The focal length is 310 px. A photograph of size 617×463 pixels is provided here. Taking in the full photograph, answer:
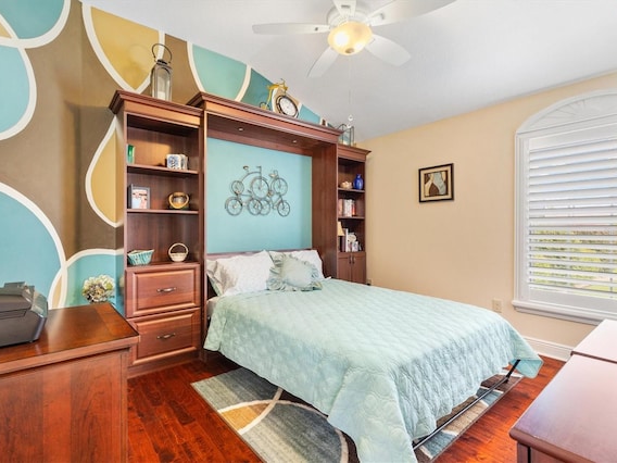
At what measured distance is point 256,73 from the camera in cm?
348

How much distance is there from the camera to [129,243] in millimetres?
2694

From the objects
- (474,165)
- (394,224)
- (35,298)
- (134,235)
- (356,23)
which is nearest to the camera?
(35,298)

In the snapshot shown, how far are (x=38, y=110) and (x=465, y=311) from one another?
11.6ft

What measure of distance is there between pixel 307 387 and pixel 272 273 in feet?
4.76

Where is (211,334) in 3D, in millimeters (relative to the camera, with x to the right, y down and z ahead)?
(-812, 854, 2527)

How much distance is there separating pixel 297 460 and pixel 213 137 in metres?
2.85

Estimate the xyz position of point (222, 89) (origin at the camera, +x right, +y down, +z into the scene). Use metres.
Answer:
(-0.92, -1.50, 3.23)

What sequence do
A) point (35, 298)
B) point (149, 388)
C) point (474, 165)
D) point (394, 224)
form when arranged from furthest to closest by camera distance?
point (394, 224) → point (474, 165) → point (149, 388) → point (35, 298)

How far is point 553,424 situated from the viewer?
2.83ft

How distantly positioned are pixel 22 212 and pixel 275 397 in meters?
2.32

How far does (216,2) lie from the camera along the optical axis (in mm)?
2539

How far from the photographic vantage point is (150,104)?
8.14 feet

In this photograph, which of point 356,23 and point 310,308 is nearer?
point 356,23

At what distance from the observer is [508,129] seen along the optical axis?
3.16 metres

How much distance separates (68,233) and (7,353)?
2.07 m

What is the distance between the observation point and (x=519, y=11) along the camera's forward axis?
233 cm

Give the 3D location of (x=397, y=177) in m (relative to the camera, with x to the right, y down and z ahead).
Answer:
(1.15, -0.70, 4.07)

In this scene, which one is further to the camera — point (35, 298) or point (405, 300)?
point (405, 300)

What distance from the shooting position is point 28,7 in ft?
7.32

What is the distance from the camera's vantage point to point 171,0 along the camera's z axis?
2.52 meters

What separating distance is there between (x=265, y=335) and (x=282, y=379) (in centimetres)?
31

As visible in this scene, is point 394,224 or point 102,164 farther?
point 394,224
